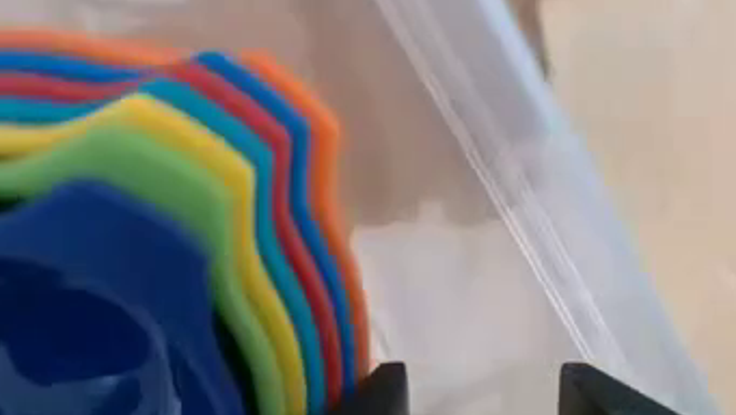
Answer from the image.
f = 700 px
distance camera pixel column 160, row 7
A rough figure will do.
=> 14 cm
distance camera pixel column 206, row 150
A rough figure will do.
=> 8 cm
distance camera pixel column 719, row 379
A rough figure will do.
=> 16 cm
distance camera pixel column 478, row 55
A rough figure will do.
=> 14 cm
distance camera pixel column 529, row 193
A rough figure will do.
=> 15 cm
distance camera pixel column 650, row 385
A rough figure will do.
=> 16 cm
